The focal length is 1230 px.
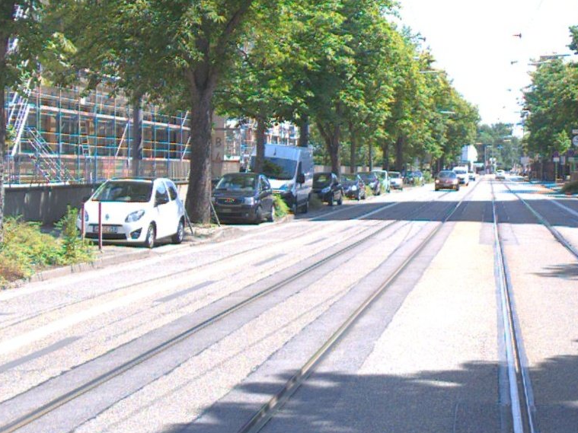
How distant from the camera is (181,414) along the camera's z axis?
7824mm

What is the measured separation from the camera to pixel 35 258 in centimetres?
1991

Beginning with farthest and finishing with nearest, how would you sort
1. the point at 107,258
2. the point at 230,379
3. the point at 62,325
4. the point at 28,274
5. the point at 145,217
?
the point at 145,217 > the point at 107,258 > the point at 28,274 > the point at 62,325 > the point at 230,379

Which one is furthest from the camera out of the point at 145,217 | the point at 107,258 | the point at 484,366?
the point at 145,217

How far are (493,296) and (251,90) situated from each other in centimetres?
2953

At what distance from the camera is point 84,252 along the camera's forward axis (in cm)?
2186

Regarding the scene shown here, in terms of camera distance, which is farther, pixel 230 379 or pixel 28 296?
pixel 28 296

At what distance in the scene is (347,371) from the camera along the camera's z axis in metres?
9.38

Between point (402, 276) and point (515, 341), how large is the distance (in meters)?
7.09

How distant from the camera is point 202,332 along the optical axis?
39.2 feet

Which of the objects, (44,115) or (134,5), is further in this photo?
(44,115)

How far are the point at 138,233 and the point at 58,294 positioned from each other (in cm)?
1013

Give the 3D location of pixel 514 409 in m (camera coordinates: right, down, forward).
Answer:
(1.46, 1.19, 8.00)

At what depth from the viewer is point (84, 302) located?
15019mm

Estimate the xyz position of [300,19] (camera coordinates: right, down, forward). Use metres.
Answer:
(0.39, -6.58, 42.84)

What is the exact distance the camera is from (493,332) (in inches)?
457

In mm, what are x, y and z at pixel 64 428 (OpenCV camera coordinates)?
(-1354, 1218, 7500)

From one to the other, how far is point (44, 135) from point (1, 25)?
4053 centimetres

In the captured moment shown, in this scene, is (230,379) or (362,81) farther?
(362,81)

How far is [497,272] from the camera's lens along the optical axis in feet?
61.5

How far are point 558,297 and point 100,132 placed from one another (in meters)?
58.0

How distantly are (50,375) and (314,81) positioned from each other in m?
42.4

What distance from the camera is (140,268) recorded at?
20.4 metres
